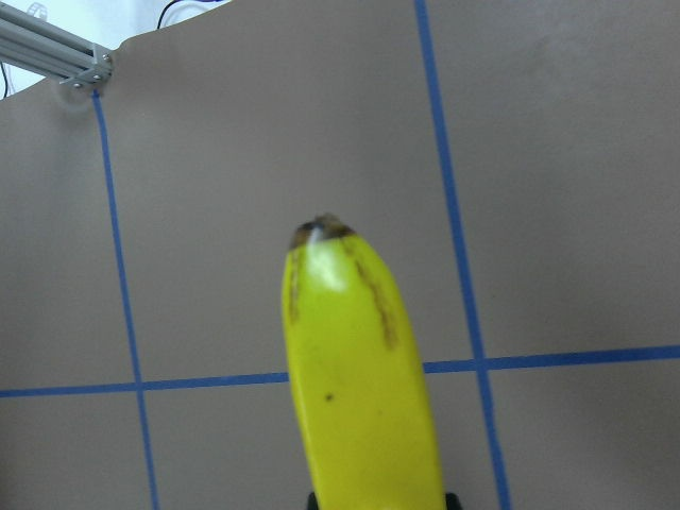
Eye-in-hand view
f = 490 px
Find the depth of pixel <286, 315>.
12.1 cm.
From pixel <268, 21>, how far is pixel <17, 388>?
57.9 cm.
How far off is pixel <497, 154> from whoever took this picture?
41.3 cm.
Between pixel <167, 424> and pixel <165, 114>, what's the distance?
35.3 cm.
